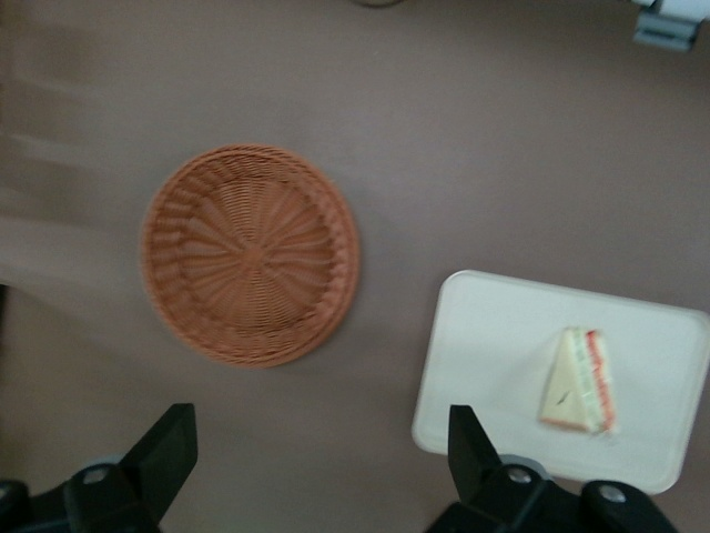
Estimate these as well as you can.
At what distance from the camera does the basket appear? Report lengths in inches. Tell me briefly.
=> It's 23.8 inches away.
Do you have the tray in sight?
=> yes
